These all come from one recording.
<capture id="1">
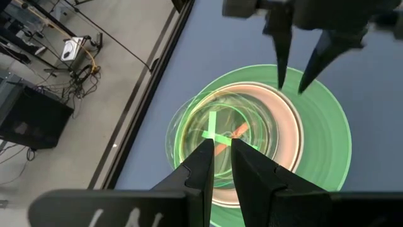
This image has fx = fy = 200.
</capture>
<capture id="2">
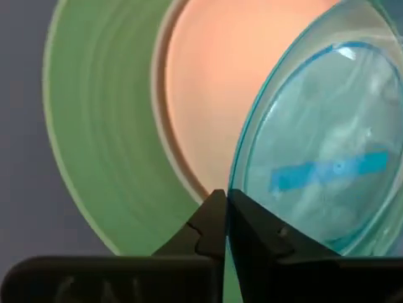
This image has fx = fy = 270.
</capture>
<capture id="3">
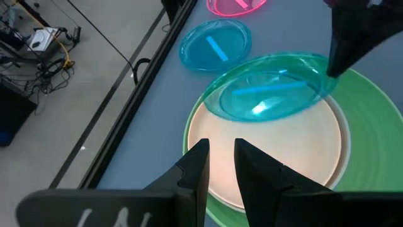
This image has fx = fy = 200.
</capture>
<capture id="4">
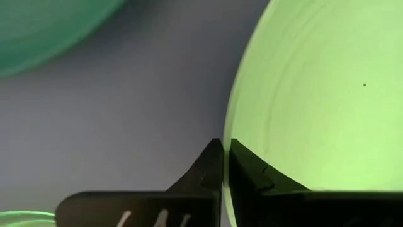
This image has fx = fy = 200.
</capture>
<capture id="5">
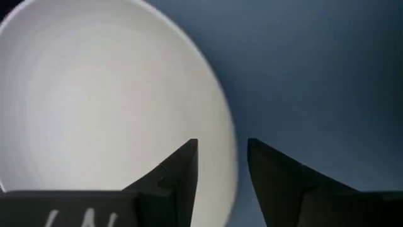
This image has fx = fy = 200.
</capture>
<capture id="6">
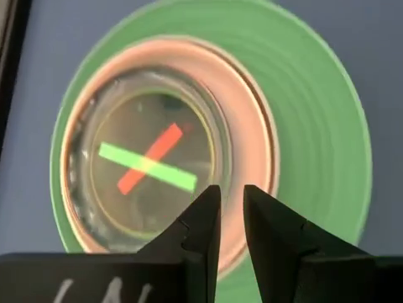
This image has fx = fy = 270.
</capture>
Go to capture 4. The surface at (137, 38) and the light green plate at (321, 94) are 0.12 m apart.
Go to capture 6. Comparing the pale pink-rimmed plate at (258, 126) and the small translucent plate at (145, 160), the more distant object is the small translucent plate.
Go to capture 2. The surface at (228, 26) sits 0.18 m from the camera.
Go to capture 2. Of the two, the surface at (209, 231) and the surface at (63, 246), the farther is the surface at (63, 246).
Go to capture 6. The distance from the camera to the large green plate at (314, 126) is 0.18 m.
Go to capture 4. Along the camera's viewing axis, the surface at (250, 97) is 0.12 m out.
